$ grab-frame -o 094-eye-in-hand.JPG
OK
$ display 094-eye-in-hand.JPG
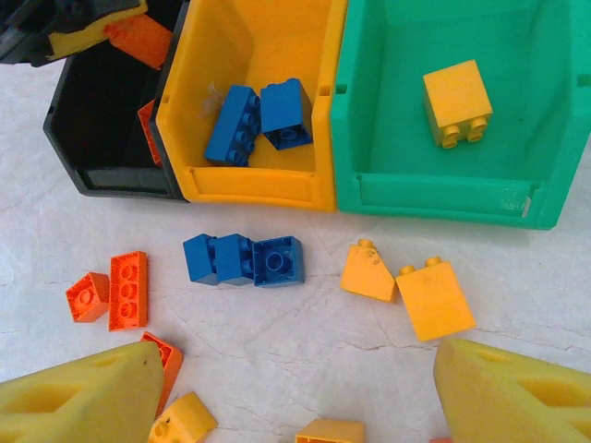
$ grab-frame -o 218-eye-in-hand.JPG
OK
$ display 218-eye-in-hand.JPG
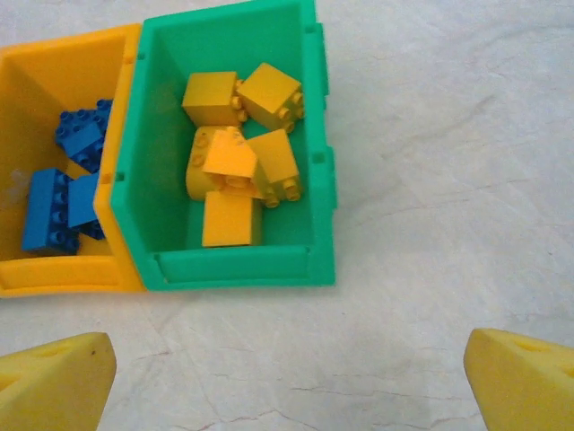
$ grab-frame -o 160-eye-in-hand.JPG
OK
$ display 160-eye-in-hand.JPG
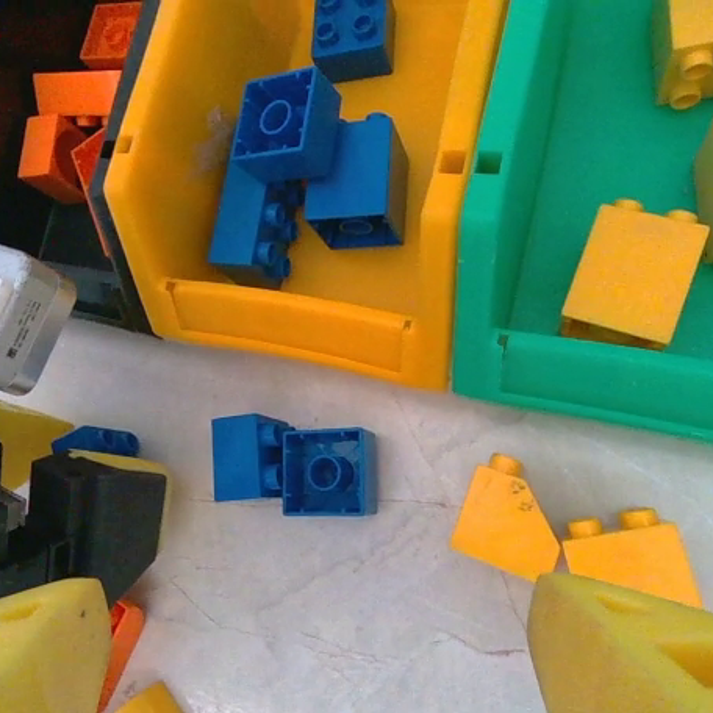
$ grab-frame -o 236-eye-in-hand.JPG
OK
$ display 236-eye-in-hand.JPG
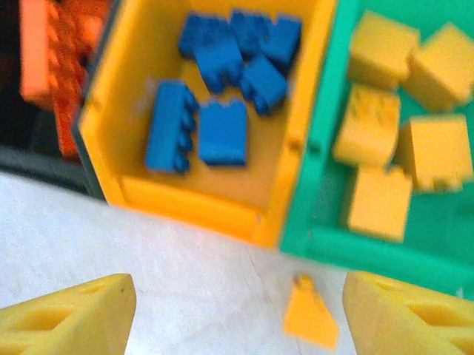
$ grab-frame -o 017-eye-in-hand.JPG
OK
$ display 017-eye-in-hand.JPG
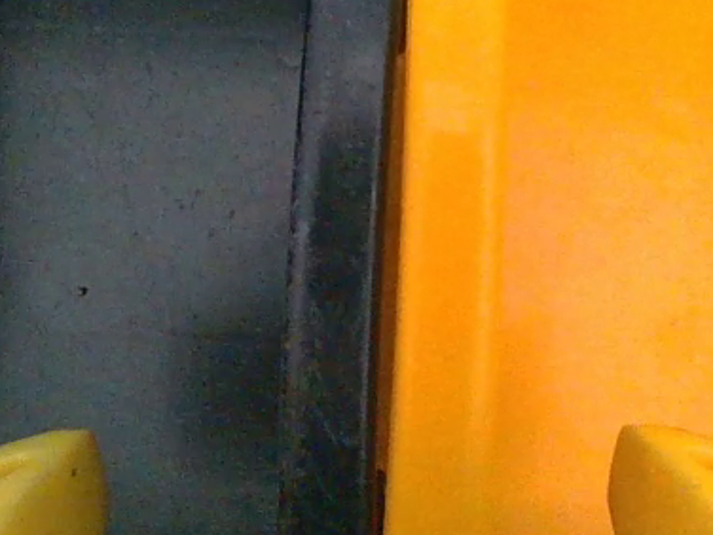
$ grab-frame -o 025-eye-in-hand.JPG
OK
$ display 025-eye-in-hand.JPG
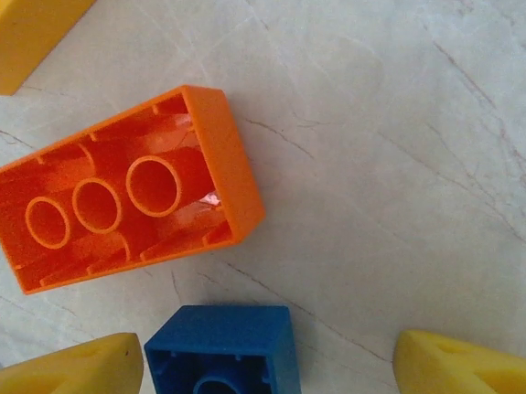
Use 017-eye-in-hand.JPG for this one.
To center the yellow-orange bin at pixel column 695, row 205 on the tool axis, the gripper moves 2.7 inches to the right and 0.1 inches up.
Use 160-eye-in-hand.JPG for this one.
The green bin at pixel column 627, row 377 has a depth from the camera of 6.9 inches.
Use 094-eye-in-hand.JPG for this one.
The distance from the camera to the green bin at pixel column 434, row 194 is 8.2 inches.
